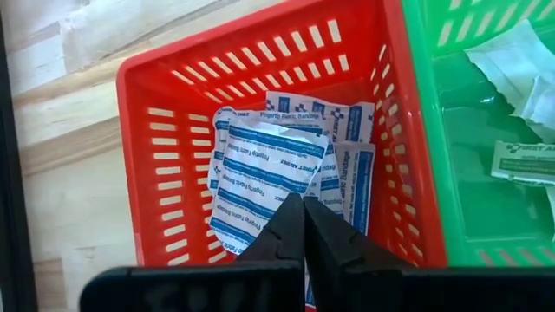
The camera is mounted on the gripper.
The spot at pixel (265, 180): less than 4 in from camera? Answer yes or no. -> no
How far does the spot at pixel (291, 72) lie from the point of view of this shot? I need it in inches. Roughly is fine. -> approx. 5 in
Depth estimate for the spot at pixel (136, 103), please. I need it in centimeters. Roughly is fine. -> approx. 12 cm
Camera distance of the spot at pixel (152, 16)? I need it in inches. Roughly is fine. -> approx. 7 in
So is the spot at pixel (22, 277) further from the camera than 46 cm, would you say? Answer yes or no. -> no
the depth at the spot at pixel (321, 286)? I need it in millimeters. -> approx. 80 mm
